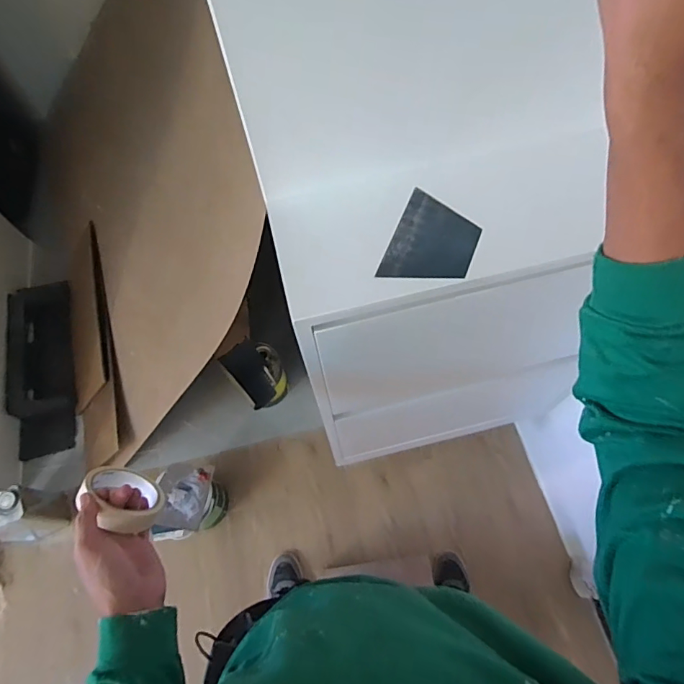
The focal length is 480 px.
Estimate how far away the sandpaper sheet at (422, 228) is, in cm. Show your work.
Edge pixels: (418, 187), (376, 277)
Physical size ≈ 12.3 cm
Size in the image = sqrt((418 - 376)^2 + (277 - 187)^2) = 99 px
Depth = focal length * physical size / size in the image = 480 * 12.3 / 99 = 59.6 cm
